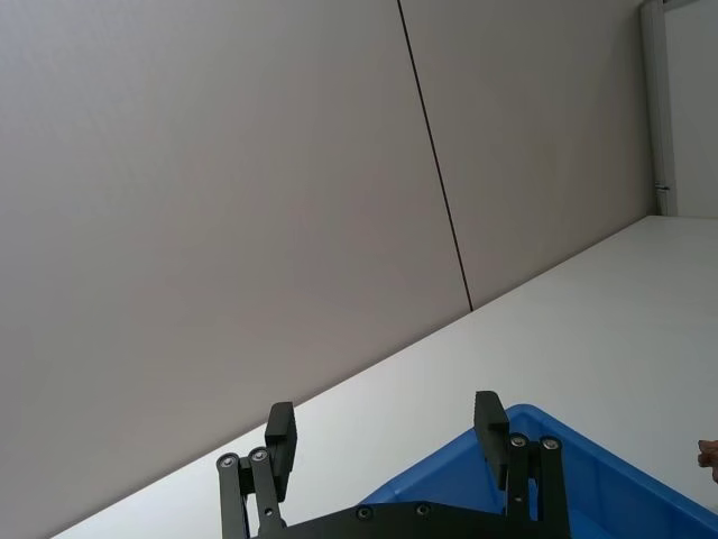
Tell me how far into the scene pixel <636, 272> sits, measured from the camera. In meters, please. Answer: 0.627
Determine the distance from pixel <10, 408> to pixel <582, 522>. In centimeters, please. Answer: 49.9
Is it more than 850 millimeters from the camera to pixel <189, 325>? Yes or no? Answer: No.
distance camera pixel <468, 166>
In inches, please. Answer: 24.3
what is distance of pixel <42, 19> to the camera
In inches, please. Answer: 15.2
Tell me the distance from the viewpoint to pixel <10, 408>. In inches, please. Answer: 16.2
